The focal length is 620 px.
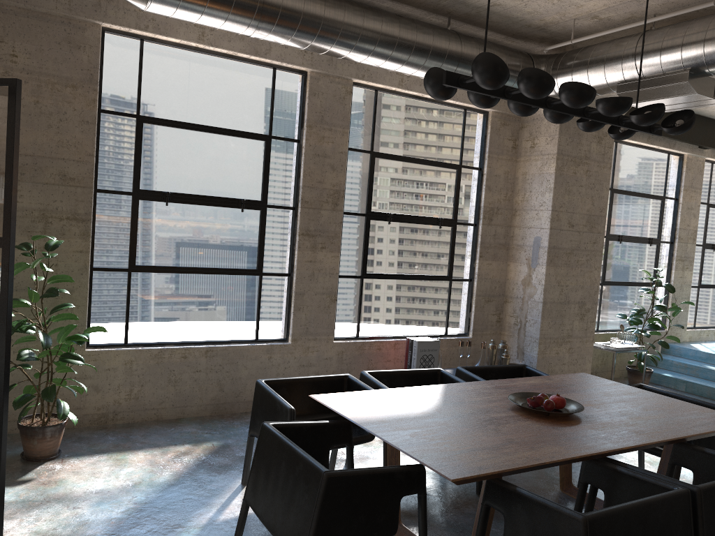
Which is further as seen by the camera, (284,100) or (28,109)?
(284,100)

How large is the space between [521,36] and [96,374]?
16.6 feet

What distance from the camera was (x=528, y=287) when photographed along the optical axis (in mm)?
6879

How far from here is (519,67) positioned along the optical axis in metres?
5.99

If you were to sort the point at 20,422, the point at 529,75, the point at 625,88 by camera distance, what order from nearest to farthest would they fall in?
1. the point at 529,75
2. the point at 20,422
3. the point at 625,88

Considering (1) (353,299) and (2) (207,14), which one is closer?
(2) (207,14)

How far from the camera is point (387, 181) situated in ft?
20.7

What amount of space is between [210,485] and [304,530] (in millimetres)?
1681

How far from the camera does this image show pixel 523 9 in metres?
5.49

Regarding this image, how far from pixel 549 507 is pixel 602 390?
6.82 feet

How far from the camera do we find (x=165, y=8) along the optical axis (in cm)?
440

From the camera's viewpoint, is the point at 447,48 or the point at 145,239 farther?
the point at 447,48

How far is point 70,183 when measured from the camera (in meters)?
4.73

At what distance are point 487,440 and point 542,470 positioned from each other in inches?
80.2

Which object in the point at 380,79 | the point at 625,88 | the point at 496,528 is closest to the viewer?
the point at 496,528

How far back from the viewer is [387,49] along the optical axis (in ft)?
17.3

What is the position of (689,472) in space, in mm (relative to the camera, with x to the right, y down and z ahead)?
(2666, 1640, 4972)

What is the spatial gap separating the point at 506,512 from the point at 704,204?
822cm

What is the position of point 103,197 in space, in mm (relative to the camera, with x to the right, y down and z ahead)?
(-2023, -565, 4935)

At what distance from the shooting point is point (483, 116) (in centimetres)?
687

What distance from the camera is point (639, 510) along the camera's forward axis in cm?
247

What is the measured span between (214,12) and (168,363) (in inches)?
111

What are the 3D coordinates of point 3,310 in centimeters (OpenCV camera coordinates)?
(-166, 20, 290)
